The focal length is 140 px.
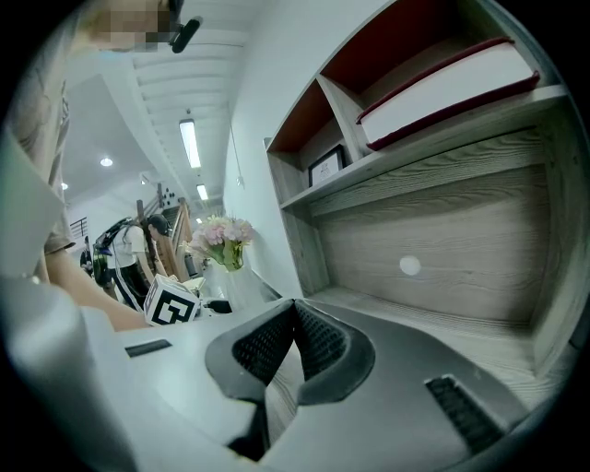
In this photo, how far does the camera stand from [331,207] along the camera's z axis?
16.83 inches

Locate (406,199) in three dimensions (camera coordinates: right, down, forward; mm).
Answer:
(234, -72, 244)

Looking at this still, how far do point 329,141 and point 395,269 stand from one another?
1.310 feet

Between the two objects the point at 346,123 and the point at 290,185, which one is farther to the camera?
the point at 290,185

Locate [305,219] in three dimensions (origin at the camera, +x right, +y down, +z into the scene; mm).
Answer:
(37, -49, 497)

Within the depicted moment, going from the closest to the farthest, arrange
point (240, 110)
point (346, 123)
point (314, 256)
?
1. point (346, 123)
2. point (314, 256)
3. point (240, 110)

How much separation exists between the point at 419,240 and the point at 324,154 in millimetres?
353

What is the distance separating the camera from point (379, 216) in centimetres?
30.7

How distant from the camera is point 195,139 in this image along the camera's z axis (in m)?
1.444

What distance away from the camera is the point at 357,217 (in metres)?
0.362

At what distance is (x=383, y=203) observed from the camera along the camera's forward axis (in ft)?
0.955

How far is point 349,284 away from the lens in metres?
0.446

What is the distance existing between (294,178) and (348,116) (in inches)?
12.20

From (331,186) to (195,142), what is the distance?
7.250 ft

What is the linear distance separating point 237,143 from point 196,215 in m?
2.525

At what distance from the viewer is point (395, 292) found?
1.002 ft

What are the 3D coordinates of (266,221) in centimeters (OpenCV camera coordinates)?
(-21.7, -9.0, 104.5)

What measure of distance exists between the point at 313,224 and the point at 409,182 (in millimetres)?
338

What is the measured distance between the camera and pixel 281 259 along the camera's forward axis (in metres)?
0.986

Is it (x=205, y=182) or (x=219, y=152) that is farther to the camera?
(x=205, y=182)

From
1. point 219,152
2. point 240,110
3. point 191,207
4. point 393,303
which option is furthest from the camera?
point 191,207

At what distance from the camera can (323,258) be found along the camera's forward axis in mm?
524

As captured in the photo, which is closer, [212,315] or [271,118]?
[212,315]
